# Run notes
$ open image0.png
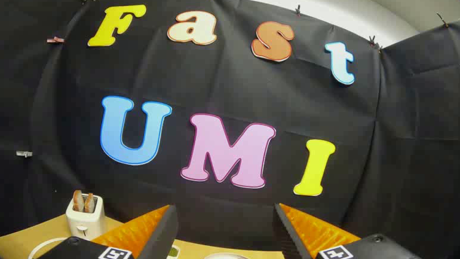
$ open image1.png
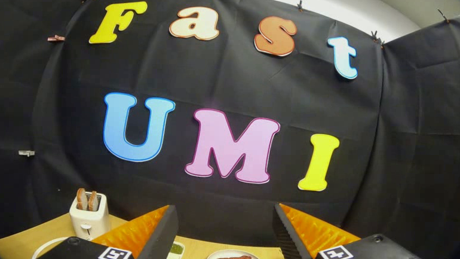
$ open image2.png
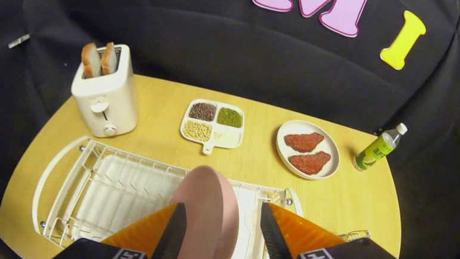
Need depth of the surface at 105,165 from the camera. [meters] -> 0.346 metres
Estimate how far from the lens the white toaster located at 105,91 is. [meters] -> 0.303 metres
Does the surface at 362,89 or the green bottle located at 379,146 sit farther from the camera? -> the surface at 362,89
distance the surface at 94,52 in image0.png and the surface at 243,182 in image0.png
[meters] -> 0.994 metres
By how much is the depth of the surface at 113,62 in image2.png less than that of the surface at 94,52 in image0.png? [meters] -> 0.364 metres
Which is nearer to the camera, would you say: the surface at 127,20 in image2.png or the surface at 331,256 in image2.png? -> the surface at 331,256 in image2.png
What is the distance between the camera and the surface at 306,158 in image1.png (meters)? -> 0.808 metres
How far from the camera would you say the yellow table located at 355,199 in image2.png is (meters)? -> 0.433 metres
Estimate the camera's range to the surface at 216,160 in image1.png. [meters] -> 0.773 metres
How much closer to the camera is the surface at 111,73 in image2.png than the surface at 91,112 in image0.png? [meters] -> 0.383 metres
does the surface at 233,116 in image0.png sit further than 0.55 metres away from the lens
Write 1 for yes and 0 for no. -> 1
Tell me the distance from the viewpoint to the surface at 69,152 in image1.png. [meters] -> 0.709 metres
